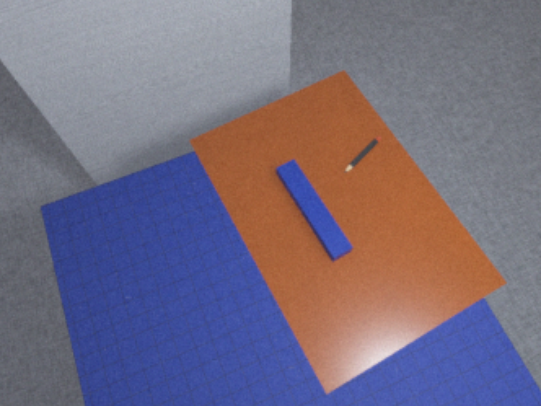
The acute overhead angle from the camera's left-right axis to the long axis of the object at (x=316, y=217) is 61°.
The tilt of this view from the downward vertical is 24°.
